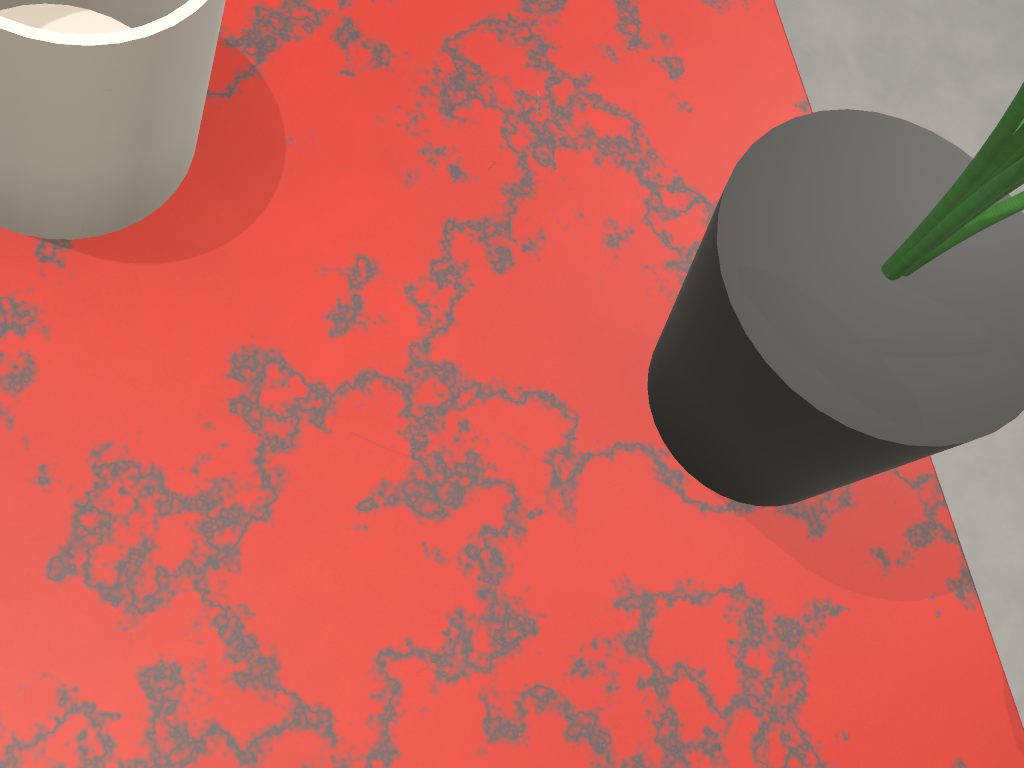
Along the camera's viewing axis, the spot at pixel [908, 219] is 16.0 in out.
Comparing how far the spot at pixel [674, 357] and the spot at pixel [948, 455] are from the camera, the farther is the spot at pixel [948, 455].
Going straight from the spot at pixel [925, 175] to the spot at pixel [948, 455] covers 36.4 in.
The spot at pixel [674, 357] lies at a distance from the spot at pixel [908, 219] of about 2.8 in.
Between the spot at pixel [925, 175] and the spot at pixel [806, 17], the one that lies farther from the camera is the spot at pixel [806, 17].
